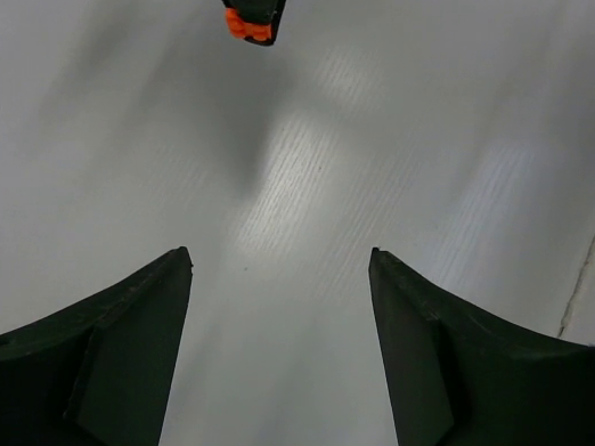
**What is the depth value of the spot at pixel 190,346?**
33.1 centimeters

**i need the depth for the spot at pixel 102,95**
35.1 centimeters

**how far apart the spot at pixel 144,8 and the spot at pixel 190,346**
27.5 centimeters

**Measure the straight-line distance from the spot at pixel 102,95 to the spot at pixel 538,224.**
36.9 centimeters

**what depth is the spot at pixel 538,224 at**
36.4 centimeters

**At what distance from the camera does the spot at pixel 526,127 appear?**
37.5 centimeters

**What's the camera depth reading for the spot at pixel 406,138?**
36.5 centimeters

